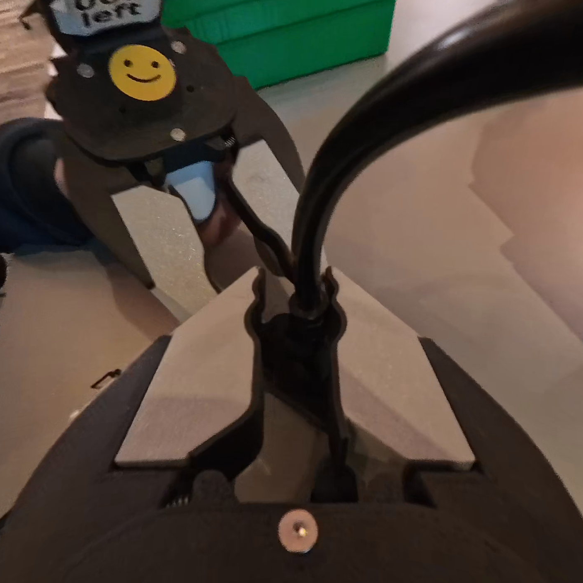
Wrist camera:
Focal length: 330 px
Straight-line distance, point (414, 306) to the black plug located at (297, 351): 86 mm.
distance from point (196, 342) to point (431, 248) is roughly 184 mm
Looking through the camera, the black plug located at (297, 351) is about 160 mm away.
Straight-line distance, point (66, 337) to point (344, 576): 236 mm.
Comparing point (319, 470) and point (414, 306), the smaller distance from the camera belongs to point (319, 470).
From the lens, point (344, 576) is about 44 mm away.
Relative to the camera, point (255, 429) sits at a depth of 75 mm.
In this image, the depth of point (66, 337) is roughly 221 mm.
